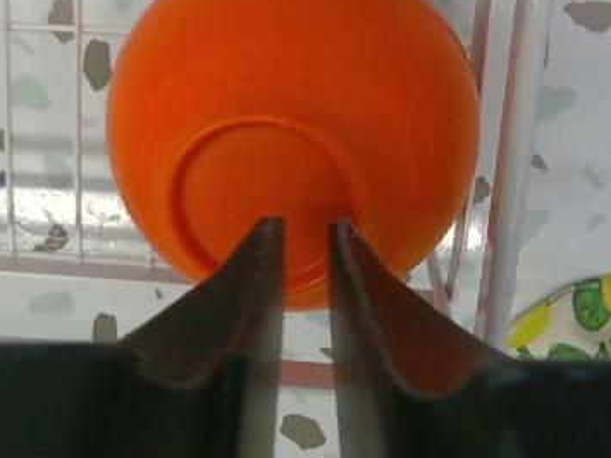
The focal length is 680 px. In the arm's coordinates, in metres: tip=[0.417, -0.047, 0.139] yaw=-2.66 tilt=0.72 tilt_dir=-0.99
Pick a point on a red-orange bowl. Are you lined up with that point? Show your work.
Red-orange bowl: pixel (293, 85)
Going straight down, the gripper lands at: (305, 225)
Error right in the image ≈ -0.003 m
Error up in the image ≈ 0.032 m
Image right, in the arm's axes = (cos(yaw), sin(yaw)) = (cos(-2.66), sin(-2.66)) = (-0.886, -0.463)
Image up, in the arm's axes = (-sin(yaw), cos(yaw)) = (0.463, -0.886)
Move = error right * image right + error up * image up = -0.003 * (-0.886, -0.463) + 0.032 * (0.463, -0.886) = (0.017, -0.027) m
Goal = tip + move = (0.417, -0.047) + (0.017, -0.027) = (0.434, -0.074) m
Distance to move = sqrt(0.017^2 + (-0.027)^2) = 0.032 m
Lined up (within 0.02 m)? 0.032 >= 0.02, so no
